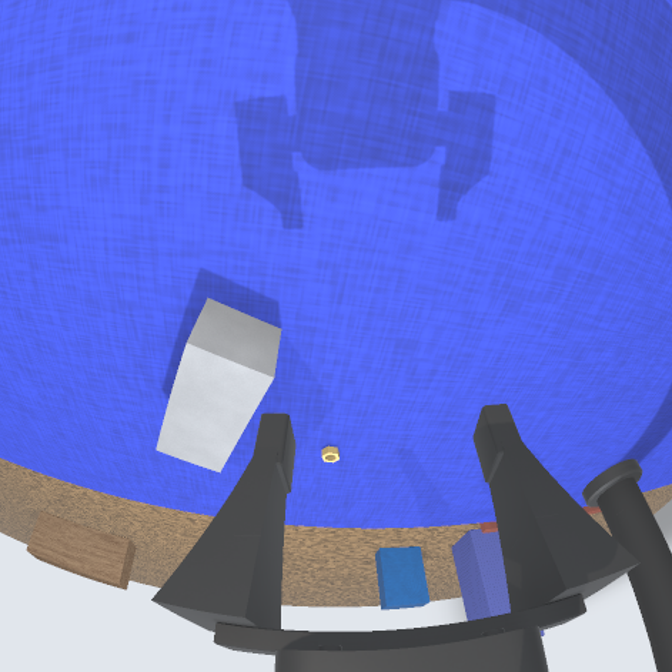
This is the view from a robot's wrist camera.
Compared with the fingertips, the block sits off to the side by 0.081 meters left.
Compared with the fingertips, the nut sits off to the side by 0.030 meters left.
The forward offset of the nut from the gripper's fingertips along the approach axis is 0.089 meters.
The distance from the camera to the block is 0.181 meters.
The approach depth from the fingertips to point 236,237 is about 0.092 meters.
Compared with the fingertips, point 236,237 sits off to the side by 0.070 meters left.
